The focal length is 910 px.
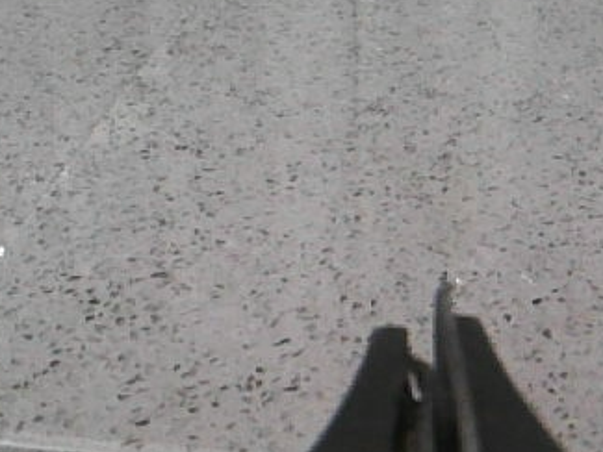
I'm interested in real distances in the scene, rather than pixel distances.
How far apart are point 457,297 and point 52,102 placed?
15.6 cm

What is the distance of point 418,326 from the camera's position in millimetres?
217

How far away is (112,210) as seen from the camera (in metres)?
0.258

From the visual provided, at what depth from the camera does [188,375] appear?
0.208 meters

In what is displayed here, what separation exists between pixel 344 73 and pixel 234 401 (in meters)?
0.155

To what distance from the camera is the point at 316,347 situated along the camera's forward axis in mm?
213

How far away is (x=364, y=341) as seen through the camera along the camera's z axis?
21.4cm

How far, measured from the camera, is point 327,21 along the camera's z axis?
35.8 centimetres

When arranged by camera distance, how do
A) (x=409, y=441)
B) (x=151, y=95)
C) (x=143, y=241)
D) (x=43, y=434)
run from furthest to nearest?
(x=151, y=95)
(x=143, y=241)
(x=43, y=434)
(x=409, y=441)

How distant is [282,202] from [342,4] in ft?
0.467

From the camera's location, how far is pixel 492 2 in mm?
373

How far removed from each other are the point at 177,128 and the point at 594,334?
14.6cm

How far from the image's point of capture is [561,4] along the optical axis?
371mm

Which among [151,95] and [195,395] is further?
[151,95]

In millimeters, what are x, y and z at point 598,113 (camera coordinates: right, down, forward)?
(100, -37, 297)

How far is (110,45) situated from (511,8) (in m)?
0.160

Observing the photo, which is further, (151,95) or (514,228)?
(151,95)

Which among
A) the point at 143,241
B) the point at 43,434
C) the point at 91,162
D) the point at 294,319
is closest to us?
the point at 43,434

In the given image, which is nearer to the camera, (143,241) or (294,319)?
(294,319)

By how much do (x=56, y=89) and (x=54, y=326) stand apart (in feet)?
0.388

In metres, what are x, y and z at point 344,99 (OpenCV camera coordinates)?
(0.014, -0.043, 0.308)

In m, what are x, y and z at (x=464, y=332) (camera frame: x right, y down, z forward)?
(0.020, 0.013, 0.110)

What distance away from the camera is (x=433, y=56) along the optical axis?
333mm
